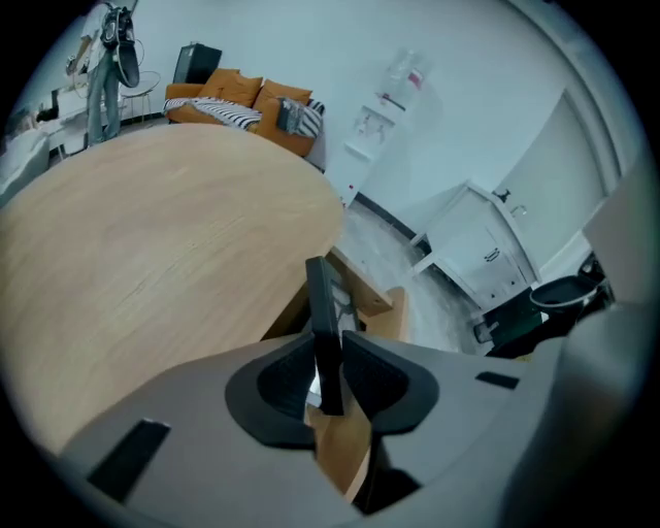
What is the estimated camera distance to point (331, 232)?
18.7 cm

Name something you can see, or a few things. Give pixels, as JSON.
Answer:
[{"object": "tabletop", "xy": [155, 248]}]

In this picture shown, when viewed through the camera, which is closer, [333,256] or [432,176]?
[333,256]

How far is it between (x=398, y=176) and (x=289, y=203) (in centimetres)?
136.5

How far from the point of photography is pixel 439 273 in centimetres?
136.1

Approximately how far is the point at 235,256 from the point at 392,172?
145.5 cm

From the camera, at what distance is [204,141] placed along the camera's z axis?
200mm

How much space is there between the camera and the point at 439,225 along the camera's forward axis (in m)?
1.150

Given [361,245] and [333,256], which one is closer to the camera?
[333,256]

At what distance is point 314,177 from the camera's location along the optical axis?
0.272 m

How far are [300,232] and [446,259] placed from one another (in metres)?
1.246

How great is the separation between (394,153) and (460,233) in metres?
0.821

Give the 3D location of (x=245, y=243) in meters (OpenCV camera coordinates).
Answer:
(-0.070, -0.013, 0.123)

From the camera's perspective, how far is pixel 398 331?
19.8cm

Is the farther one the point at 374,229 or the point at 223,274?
the point at 374,229

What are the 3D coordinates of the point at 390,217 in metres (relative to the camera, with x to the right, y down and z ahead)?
(0.607, -0.414, 1.434)

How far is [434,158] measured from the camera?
0.987 m

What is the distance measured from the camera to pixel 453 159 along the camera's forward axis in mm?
926
